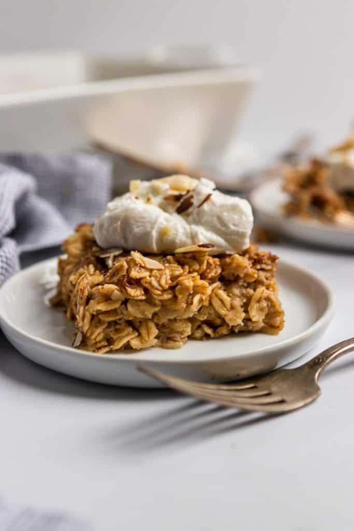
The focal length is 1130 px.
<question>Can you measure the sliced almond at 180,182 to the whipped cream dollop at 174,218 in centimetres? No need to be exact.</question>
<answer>The distance is about 3 cm.</answer>
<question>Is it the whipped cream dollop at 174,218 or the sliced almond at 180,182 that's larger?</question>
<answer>I'd go with the whipped cream dollop.</answer>
